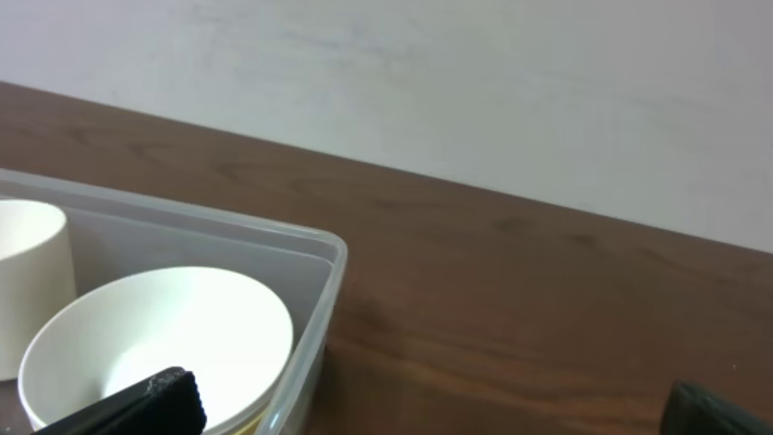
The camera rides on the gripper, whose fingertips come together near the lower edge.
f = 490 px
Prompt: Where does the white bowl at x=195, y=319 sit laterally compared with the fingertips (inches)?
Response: Left: 5.2 inches

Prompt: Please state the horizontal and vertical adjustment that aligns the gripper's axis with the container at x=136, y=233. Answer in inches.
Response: Left: 6.8 inches, then down: 1.8 inches

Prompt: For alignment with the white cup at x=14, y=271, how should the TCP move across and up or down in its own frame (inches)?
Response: Left: 8.1 inches, then down: 1.7 inches

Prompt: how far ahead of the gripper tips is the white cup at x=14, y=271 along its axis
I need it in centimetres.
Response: 13.8 centimetres

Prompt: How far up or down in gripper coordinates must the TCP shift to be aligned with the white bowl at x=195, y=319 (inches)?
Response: Down: 3.4 inches

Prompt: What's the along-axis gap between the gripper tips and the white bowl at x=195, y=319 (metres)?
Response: 0.159 metres

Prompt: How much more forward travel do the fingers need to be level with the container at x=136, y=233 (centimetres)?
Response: 18.7 centimetres

